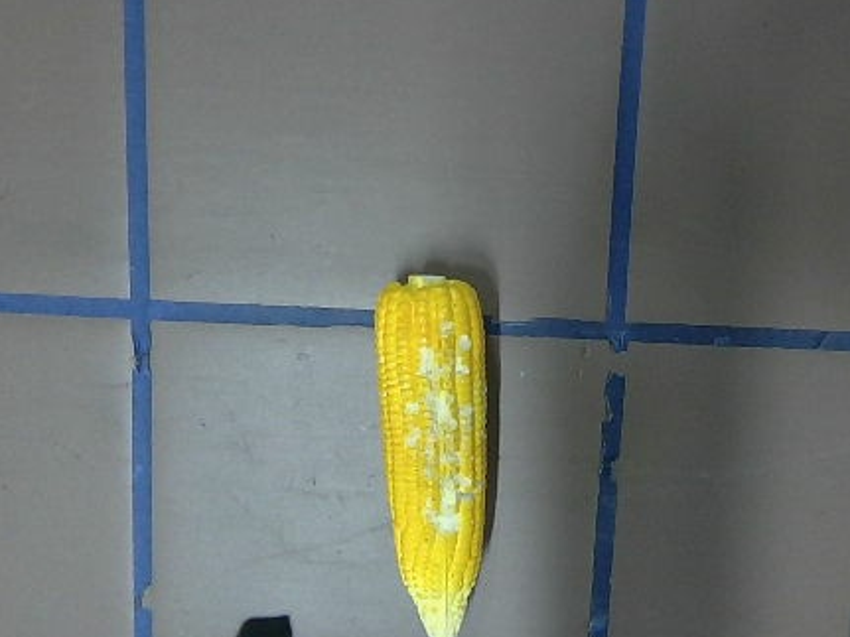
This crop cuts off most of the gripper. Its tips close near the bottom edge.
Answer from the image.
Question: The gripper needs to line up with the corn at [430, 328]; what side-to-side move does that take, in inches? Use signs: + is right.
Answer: -1.7

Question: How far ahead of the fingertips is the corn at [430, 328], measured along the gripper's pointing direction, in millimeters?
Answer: 252

